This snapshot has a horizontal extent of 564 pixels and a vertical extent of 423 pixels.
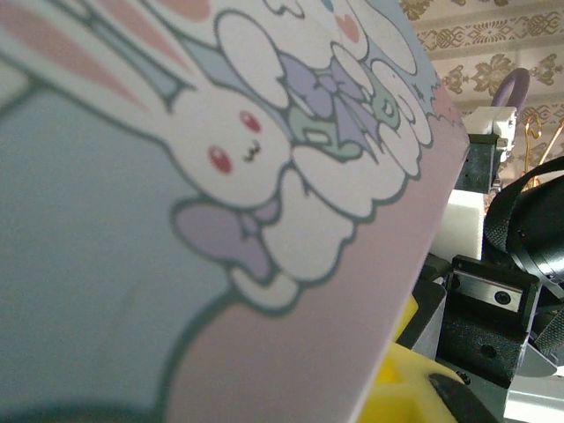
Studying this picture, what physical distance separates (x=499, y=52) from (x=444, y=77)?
3.48 inches

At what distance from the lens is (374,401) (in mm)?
63

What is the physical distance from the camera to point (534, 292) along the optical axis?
0.138 metres

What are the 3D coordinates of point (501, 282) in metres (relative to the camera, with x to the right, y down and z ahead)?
(0.092, 0.030, 0.145)

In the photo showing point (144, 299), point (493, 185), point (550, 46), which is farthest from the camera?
point (550, 46)

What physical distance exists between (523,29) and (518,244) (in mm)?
539

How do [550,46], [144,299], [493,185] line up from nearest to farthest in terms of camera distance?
[144,299], [493,185], [550,46]

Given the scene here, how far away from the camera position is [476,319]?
0.151 meters

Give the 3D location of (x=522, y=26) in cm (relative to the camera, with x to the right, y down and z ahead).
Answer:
(38.5, -30.0, 55.2)

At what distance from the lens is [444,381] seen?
0.067 m

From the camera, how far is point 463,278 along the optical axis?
153 millimetres

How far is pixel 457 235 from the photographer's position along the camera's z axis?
0.157 metres

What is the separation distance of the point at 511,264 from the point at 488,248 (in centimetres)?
1.5

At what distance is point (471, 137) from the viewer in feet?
0.436

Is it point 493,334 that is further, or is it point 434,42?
point 434,42

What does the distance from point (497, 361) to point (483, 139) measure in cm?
9.4

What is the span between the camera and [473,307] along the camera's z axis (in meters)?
0.153

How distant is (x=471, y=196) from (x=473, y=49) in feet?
1.856

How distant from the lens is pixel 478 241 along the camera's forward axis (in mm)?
156

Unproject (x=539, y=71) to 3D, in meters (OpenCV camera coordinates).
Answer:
(0.419, -0.231, 0.559)

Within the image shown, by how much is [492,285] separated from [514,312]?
13 millimetres

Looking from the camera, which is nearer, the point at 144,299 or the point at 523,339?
the point at 144,299

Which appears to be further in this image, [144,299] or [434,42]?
[434,42]
